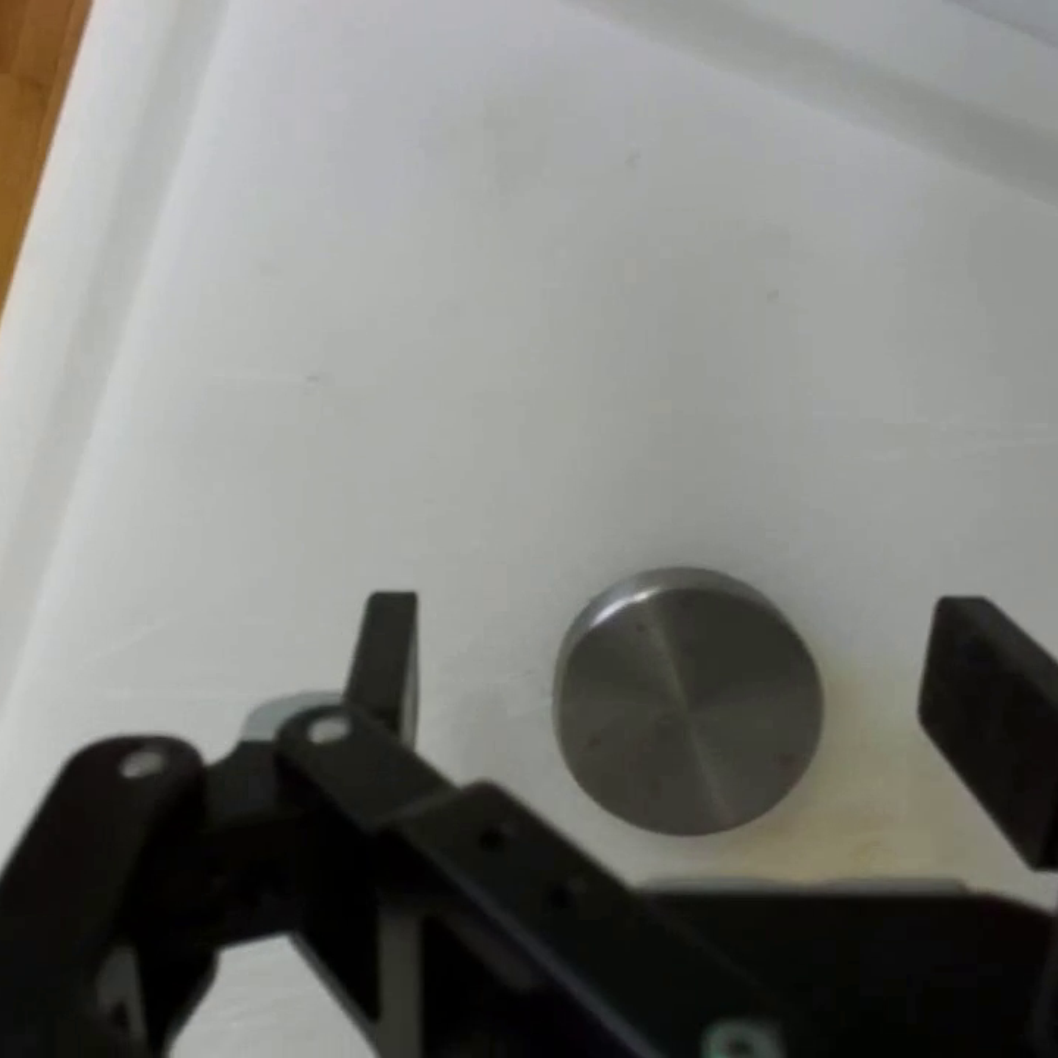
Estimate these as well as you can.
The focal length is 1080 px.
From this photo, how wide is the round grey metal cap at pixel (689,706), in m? 0.044
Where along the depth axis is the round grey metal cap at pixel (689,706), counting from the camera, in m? 0.179
